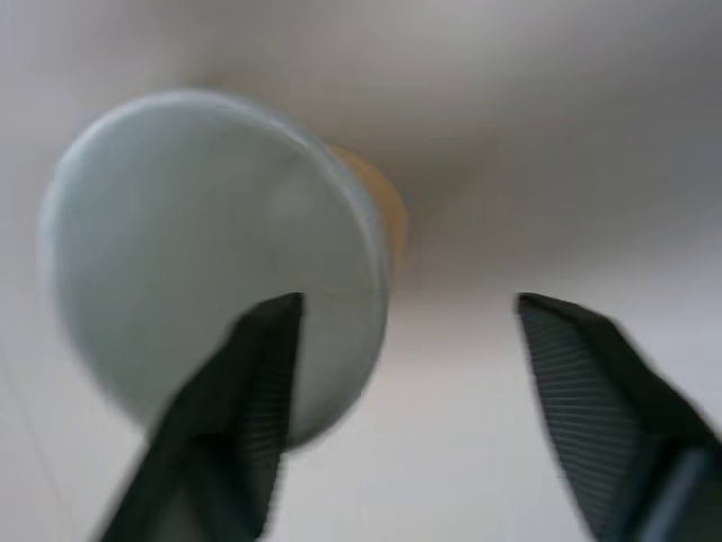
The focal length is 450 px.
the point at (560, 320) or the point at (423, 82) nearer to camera The point at (560, 320)
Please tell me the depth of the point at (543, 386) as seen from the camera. Approx. 9.0 centimetres
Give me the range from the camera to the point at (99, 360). Approx. 10.2 centimetres
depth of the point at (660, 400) Approx. 6.5 centimetres
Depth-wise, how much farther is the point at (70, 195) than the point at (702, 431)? Approx. 3.4 centimetres
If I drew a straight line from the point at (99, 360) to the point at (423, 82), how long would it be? Approx. 12.9 centimetres
